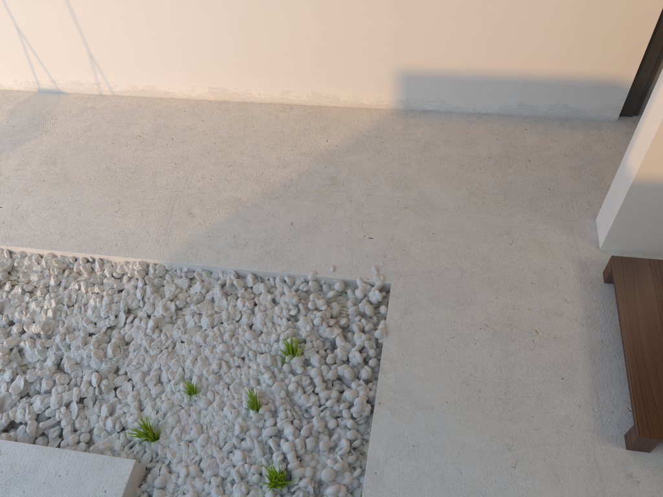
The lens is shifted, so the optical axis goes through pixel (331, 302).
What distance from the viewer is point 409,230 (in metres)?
2.34

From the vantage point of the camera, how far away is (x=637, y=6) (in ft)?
7.39

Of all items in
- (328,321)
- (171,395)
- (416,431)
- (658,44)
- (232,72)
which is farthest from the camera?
(232,72)

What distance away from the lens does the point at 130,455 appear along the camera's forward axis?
188cm

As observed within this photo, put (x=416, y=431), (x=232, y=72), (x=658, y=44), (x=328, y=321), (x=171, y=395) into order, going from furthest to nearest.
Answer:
(x=232, y=72)
(x=658, y=44)
(x=328, y=321)
(x=171, y=395)
(x=416, y=431)

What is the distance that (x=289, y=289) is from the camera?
223 cm

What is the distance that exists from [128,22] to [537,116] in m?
1.98

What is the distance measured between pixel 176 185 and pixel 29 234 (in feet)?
2.16

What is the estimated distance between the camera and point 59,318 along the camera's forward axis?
2.22 meters

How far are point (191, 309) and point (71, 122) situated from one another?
1.43 m

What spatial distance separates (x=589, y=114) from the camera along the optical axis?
8.74 feet

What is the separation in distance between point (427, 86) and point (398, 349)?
1376 mm

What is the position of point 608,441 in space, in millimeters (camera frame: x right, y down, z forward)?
(859, 432, 1774)

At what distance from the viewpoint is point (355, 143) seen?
269 centimetres

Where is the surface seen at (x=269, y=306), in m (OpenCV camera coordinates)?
(-0.24, 0.02, 2.19)

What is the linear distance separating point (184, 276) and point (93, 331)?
1.32 ft

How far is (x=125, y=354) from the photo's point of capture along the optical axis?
6.93ft

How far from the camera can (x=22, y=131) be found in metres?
2.90

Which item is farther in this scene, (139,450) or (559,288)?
(559,288)

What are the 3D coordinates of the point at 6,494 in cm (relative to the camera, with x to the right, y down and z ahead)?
(-99, 58, 173)

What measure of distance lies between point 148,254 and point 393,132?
1.27 metres

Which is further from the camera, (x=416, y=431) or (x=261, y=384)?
(x=261, y=384)

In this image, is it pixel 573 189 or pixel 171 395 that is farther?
pixel 573 189
